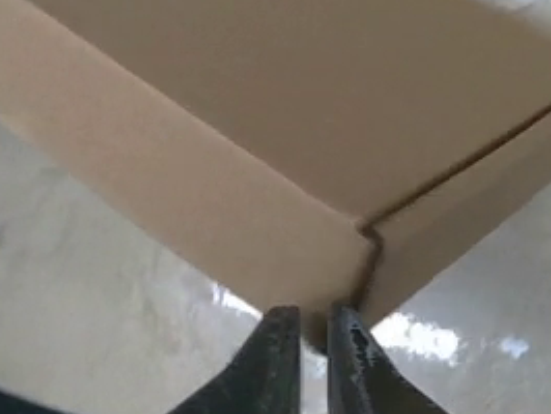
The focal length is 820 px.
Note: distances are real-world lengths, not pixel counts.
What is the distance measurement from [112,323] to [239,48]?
18.3cm

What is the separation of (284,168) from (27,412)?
10.15 inches

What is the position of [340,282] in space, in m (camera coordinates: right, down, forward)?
(0.012, 0.014, 0.145)

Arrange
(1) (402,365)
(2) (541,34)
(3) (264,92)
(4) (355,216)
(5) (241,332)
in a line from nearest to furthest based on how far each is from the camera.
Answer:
(4) (355,216) → (3) (264,92) → (2) (541,34) → (1) (402,365) → (5) (241,332)

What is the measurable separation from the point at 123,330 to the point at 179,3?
0.174 m

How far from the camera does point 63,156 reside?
0.186 m

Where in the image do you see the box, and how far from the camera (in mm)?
[156,27], 183 mm

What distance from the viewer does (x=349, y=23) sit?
211 millimetres

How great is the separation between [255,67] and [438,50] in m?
0.058

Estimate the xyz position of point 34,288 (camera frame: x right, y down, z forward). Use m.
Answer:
(-0.104, 0.036, 0.358)

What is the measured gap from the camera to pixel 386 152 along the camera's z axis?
163 mm

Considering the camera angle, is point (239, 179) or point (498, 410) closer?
point (239, 179)

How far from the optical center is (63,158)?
186 mm

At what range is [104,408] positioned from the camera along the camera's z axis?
339 millimetres

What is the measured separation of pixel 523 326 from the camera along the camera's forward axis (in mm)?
255

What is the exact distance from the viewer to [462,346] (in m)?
0.264

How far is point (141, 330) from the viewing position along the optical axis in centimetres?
32.9

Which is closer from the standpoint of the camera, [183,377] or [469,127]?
[469,127]
